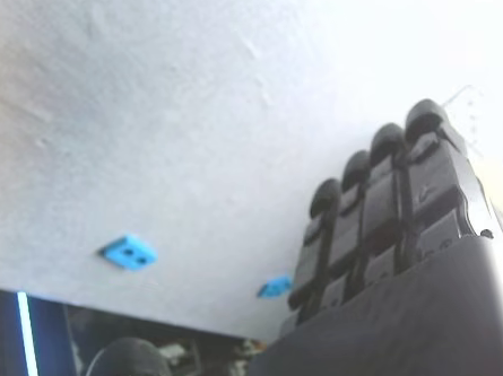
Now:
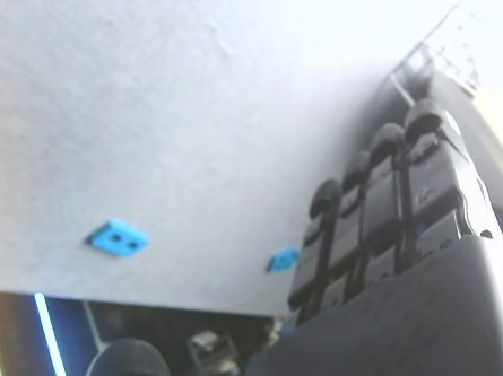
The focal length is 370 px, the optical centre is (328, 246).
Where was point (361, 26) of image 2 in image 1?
[385, 94]
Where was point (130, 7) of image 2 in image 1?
[194, 58]
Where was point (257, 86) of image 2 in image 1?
[286, 134]
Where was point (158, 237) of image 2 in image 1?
[166, 255]
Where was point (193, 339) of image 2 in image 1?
[160, 351]
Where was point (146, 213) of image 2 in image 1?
[160, 233]
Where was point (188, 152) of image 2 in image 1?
[212, 183]
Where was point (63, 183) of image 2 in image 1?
[94, 198]
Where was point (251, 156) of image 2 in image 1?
[267, 191]
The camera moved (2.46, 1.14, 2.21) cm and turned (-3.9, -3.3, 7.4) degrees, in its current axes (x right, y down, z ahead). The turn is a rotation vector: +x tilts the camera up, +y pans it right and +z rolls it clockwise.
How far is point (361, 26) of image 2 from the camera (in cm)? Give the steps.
Match in image 1: (385, 94)
Lens distortion: small
Corrected for the turn = (385, 94) rotated by (3.9, 3.3, -7.4) degrees = (387, 54)
Disparity in y = 54 − 26 = 28 px
Pixels from centre = 54 − 246 = -192 px
Depth = (focal length × move down − pixels from centre × move ahead) / disparity = (370 × 1.14 − (-192) × 2.21) / 28 = (421.8 − (-424.32)) / 28 = 846.12 / 28 = 30.2 cm
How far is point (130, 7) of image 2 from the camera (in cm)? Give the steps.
Match in image 1: (194, 58)
Lens distortion: small
Corrected for the turn = (194, 58) rotated by (3.9, 3.3, -7.4) degrees = (188, 48)
Disparity in x = 188 − 130 = 58 px
Pixels from centre = 188 − 328 = -140 px
Depth = (focal length × move right − pixels from centre × move ahead) / disparity = (370 × 2.46 − (-140) × 2.21) / 58 = (910.2 − (-309.4)) / 58 = 1219.6 / 58 = 21.0 cm
